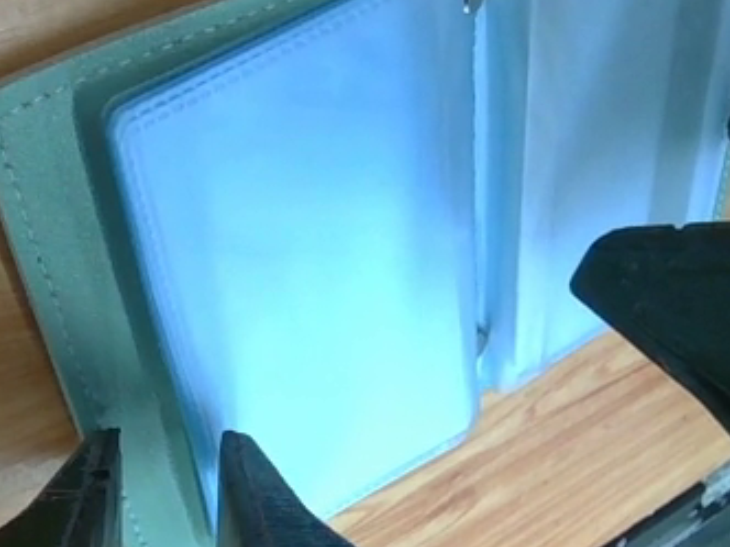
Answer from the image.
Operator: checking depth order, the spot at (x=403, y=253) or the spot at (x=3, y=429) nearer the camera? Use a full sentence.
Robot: Comparing the spot at (x=403, y=253) with the spot at (x=3, y=429), the nearer to the camera is the spot at (x=3, y=429).
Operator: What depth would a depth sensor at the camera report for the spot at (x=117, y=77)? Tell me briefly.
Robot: The spot at (x=117, y=77) is at a depth of 120 mm.
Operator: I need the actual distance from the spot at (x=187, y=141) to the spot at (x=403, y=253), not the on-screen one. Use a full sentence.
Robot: A string stretched from the spot at (x=187, y=141) to the spot at (x=403, y=253) would measure 48 mm.
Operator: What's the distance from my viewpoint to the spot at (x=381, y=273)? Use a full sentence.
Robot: From the viewpoint of this photo, the spot at (x=381, y=273) is 159 mm away.
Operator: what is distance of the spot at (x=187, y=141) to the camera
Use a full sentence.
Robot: The camera is separated from the spot at (x=187, y=141) by 125 mm.
